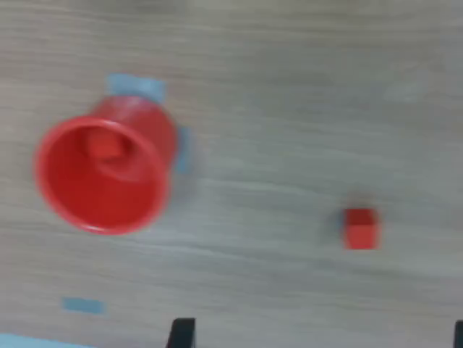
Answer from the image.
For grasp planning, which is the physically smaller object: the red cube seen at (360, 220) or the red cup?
the red cube
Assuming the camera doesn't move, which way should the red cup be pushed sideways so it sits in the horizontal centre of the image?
right
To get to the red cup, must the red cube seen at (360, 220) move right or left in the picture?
left
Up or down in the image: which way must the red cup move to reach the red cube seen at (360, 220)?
down
